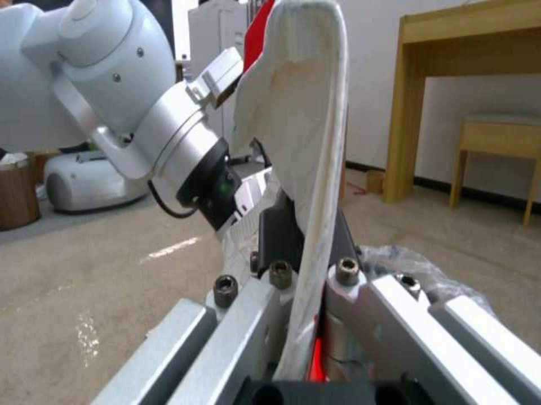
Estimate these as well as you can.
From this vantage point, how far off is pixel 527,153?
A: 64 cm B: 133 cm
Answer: B
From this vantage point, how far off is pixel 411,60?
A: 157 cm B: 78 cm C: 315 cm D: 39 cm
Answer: A
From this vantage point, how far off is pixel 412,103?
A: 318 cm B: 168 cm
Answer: B
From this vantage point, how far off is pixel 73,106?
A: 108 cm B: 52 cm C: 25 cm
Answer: C
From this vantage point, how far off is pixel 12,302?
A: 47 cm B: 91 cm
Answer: B
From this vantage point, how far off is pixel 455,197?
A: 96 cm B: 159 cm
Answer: B
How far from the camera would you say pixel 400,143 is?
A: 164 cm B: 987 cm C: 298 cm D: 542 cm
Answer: A
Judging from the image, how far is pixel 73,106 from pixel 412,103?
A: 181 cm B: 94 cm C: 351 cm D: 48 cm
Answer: A
